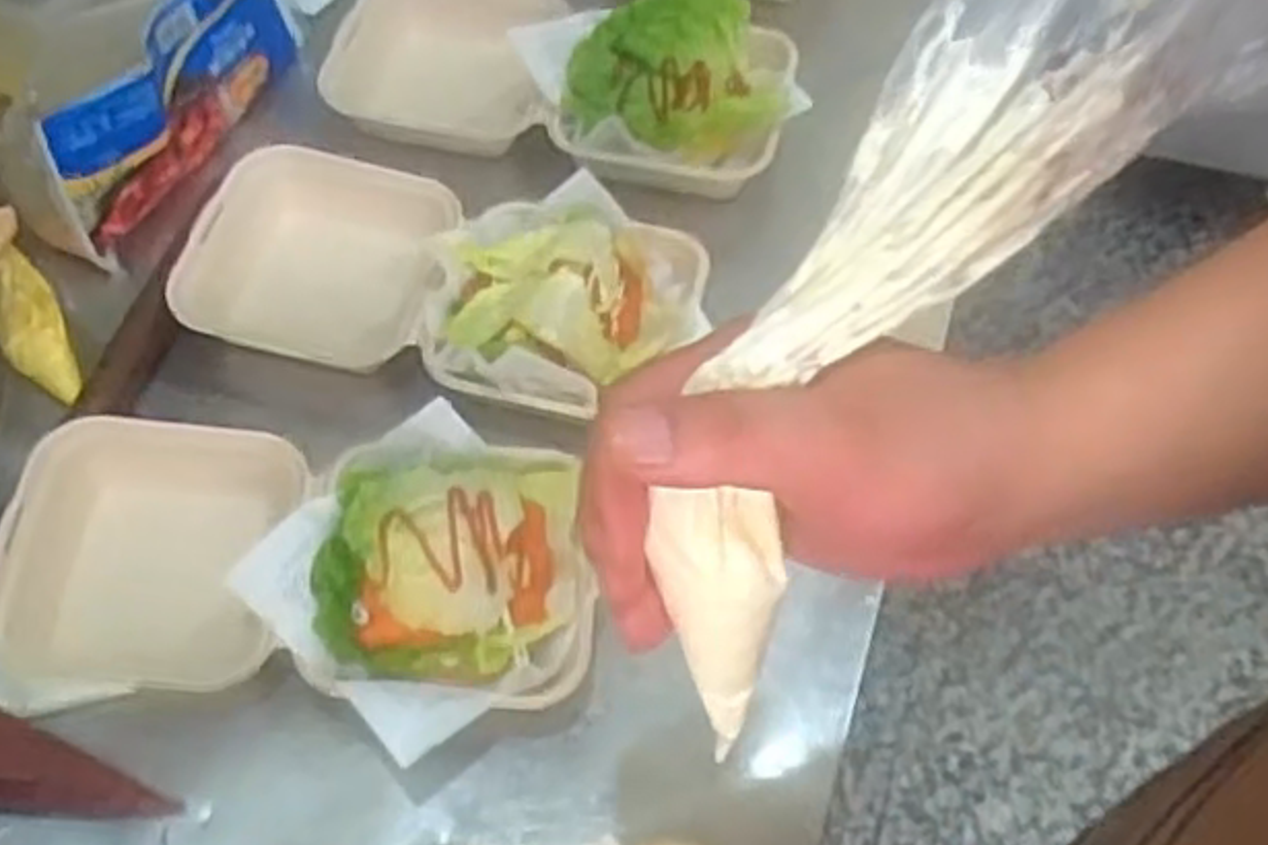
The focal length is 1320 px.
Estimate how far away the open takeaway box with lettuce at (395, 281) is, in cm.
79.4
